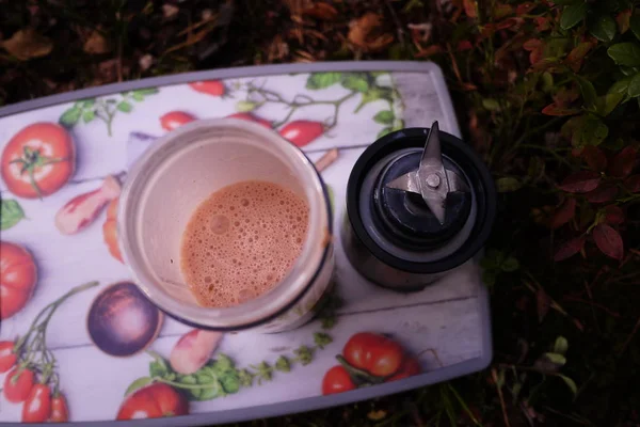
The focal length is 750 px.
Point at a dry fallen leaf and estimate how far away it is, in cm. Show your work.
Location: (369, 33)
Edge pixels: (351, 24), (388, 44)
Size in pixels = √((388 - 351)² + (44 - 24)²) = 42 px
Physical size ≈ 3.5 cm
Depth = focal length × physical size / size in pixels = 750 × 3.5 / 42 = 62.5 cm
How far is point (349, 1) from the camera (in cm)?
63.9
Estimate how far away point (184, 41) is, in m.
0.650
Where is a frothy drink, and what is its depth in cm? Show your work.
Location: (242, 241)
Edge pixels: (192, 289), (293, 193)
Size in pixels = √((293 - 192)² + (289 - 193)²) = 139 px
Physical size ≈ 7.8 cm
Depth = focal length × physical size / size in pixels = 750 × 7.8 / 139 = 42.1 cm
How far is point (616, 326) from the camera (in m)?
0.563
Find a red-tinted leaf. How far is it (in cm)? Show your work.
Location: (581, 182)
Edge pixels: (559, 186), (600, 178)
Size in pixels = √((600 - 559)² + (186 - 178)²) = 42 px
Physical size ≈ 2.4 cm
Depth = focal length × physical size / size in pixels = 750 × 2.4 / 42 = 42.9 cm
